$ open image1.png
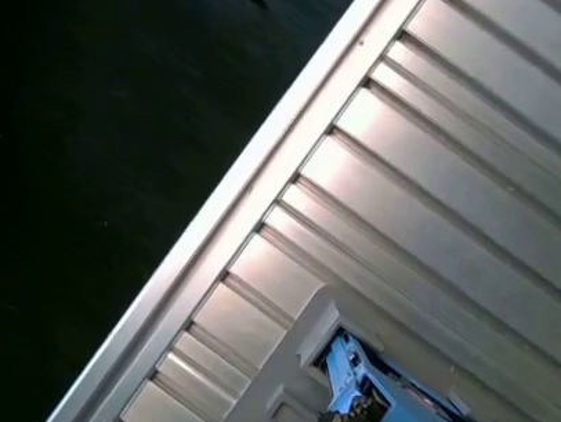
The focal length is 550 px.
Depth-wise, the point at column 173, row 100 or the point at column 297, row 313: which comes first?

the point at column 297, row 313

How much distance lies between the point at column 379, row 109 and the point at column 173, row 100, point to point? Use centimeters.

87.1 centimetres

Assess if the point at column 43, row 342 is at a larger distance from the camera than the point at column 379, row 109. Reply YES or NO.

YES

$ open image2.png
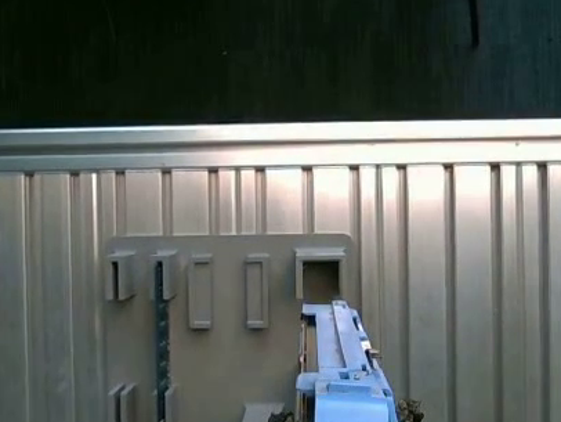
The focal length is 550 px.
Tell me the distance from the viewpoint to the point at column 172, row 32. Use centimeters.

127.8 centimetres

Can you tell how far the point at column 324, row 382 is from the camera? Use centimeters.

14.8 centimetres

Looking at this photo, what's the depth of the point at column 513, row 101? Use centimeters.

121.9 centimetres

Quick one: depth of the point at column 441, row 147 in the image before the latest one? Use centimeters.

35.2 centimetres

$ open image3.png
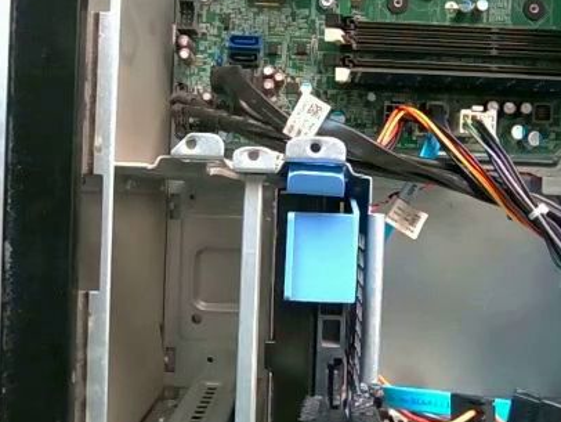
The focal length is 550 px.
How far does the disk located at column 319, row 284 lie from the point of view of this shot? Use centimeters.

15.9 centimetres

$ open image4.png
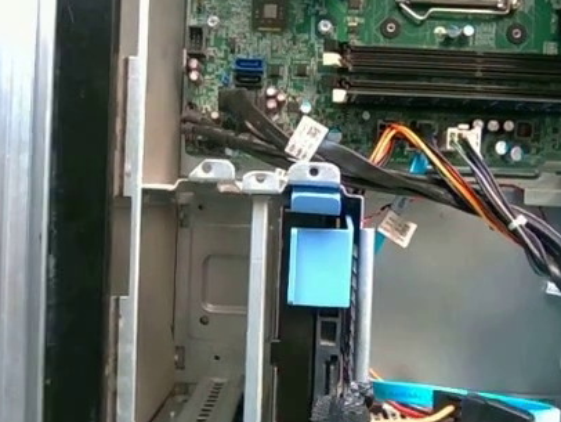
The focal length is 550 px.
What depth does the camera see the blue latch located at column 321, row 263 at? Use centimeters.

18.3 centimetres

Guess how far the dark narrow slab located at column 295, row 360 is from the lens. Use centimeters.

18.9 centimetres

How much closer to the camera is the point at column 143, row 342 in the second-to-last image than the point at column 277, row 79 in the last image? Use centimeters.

5.4 centimetres

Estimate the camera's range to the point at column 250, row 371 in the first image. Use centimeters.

35.5 centimetres

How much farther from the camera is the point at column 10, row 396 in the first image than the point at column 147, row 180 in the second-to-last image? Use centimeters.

90.0 centimetres

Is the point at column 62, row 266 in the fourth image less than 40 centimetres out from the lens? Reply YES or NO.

YES

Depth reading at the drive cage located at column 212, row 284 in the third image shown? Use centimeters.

31.6 centimetres

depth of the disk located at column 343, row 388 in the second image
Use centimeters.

13.9 centimetres

